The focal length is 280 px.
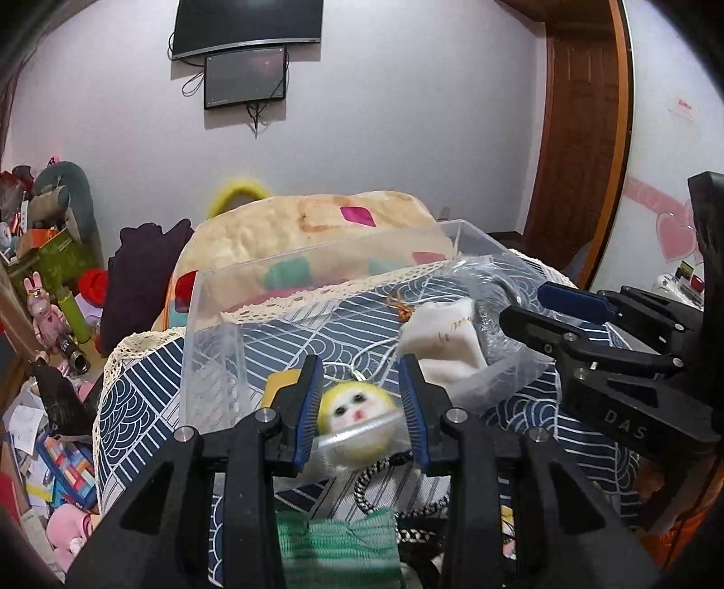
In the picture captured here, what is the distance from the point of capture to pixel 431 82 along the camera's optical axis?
4.166ft

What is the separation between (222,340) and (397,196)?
75.4 centimetres

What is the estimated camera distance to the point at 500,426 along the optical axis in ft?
0.547

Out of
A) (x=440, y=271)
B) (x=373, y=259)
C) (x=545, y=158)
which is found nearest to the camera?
(x=373, y=259)

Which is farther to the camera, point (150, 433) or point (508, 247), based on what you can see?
point (508, 247)

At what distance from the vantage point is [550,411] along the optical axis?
6.65 inches

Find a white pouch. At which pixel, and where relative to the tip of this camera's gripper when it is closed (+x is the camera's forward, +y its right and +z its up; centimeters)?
(446,345), offset (4.0, 5.4, 0.2)

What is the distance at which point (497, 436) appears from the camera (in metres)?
0.069

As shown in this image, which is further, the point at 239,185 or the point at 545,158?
the point at 545,158

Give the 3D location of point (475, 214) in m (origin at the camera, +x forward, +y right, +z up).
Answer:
(1.958, 0.867, 0.604)

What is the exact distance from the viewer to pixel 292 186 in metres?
1.397

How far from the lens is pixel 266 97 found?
1.014 meters

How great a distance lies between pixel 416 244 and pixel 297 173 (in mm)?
1304

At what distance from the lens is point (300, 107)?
3.801 ft

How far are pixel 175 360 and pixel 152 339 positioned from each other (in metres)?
0.055

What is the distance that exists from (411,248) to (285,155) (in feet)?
4.244

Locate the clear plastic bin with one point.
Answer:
(213, 313)

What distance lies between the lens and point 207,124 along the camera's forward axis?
3.379 feet

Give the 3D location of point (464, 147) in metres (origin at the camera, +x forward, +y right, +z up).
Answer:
(1.599, 0.685, 0.975)
